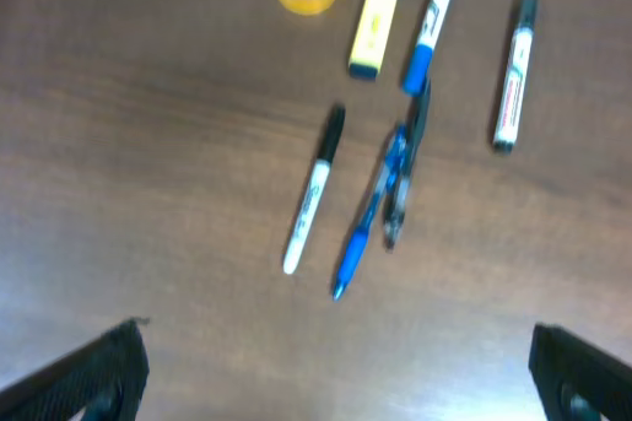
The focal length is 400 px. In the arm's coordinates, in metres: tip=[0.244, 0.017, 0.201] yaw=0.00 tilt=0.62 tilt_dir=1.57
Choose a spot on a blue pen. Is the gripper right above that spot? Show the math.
Blue pen: pixel (388, 174)
Where the gripper would land: (343, 297)
Offset right in the picture: about 0.034 m
Offset up in the picture: about 0.093 m
Picture right, in the arm's axes = (cos(yaw), sin(yaw)) = (cos(0.00), sin(0.00)) = (1.000, 0.000)
Picture up, in the arm's axes = (-sin(yaw), cos(yaw)) = (0.000, 1.000)
Move = offset right * picture right + offset up * picture up = 0.034 * (1.000, 0.000) + 0.093 * (0.000, 1.000) = (0.034, 0.093) m
New position = tip + move = (0.244, 0.017) + (0.034, 0.093) = (0.278, 0.110) m
Distance to move = sqrt(0.034^2 + 0.093^2) = 0.099 m
Lined up (within 0.02 m)? 0.099 >= 0.02, so no
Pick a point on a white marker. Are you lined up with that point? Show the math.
White marker: pixel (319, 173)
Where the gripper would land: (343, 297)
Offset right in the picture: about -0.019 m
Offset up in the picture: about 0.093 m
Picture right, in the arm's axes = (cos(yaw), sin(yaw)) = (cos(0.00), sin(0.00)) = (1.000, 0.000)
Picture up, in the arm's axes = (-sin(yaw), cos(yaw)) = (0.000, 1.000)
Move = offset right * picture right + offset up * picture up = -0.019 * (1.000, 0.000) + 0.093 * (0.000, 1.000) = (-0.019, 0.093) m
New position = tip + move = (0.244, 0.017) + (-0.019, 0.093) = (0.225, 0.110) m
Distance to move = sqrt((-0.019)^2 + 0.093^2) = 0.095 m
Lined up (within 0.02 m)? 0.095 >= 0.02, so no
